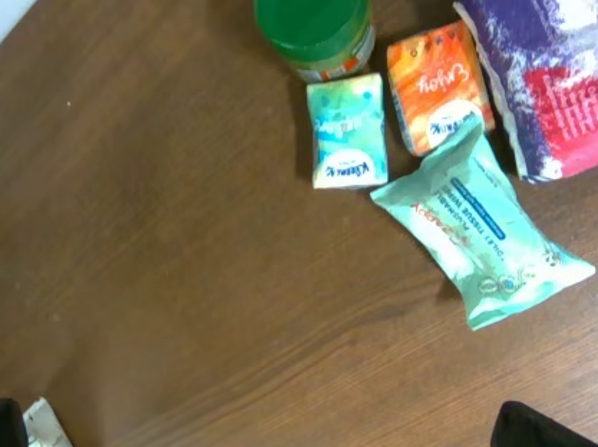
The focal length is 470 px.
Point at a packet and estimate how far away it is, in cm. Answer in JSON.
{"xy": [453, 205], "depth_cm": 29.4}
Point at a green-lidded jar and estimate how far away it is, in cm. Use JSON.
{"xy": [320, 33], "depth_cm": 26.9}
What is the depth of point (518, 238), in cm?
28.7
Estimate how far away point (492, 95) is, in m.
0.308
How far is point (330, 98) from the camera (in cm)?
32.3
